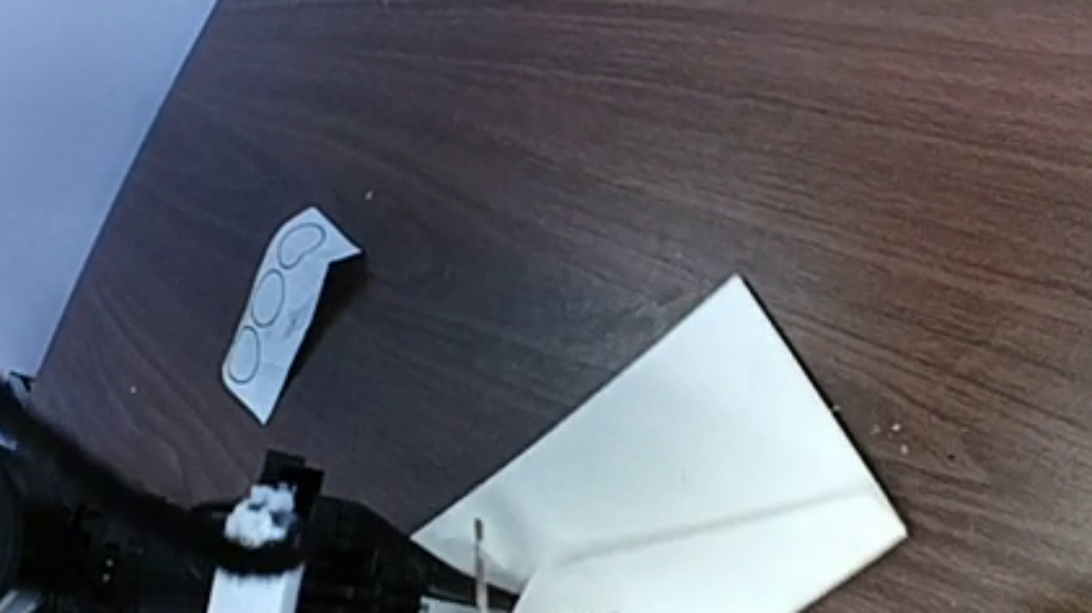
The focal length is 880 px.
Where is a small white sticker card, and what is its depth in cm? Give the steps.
Pixel: (309, 244)
Endpoints: (235, 393), (329, 220)
Size in the image = √((329 − 235)² + (393 − 220)²) = 197 px
Real size ≈ 11.1 cm
Depth = focal length × real size ÷ size in the image = 880 × 11.1 ÷ 197 = 49.6 cm
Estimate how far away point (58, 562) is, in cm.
22.3
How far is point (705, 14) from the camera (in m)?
0.361
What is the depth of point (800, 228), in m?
0.289
